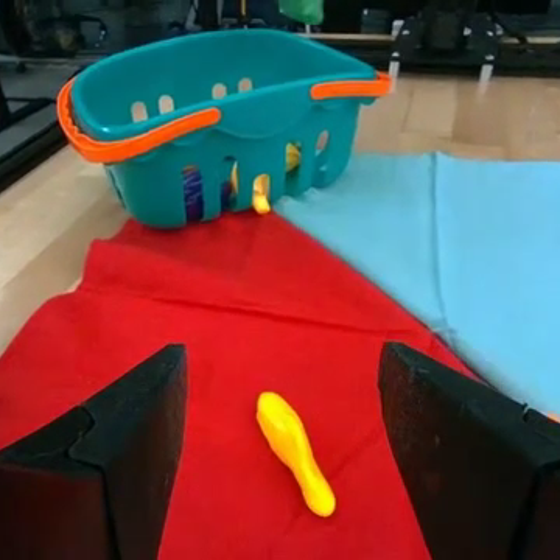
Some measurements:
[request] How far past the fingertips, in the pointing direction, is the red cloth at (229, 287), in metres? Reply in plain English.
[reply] The approach-axis offset between the TCP and the red cloth at (229, 287) is 0.200 m.
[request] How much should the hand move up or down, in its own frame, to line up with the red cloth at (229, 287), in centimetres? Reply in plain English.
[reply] The TCP, moving up or down in gripper coordinates to center on the red cloth at (229, 287), needs to go 5.3 cm down.
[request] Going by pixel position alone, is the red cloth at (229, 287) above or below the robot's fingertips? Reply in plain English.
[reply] The red cloth at (229, 287) appears above the robot's fingertips in the shot.
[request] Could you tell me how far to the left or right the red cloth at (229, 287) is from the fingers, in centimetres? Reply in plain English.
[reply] Centering the tool tip on the red cloth at (229, 287) calls for a sideways translation of 1.1 cm left.
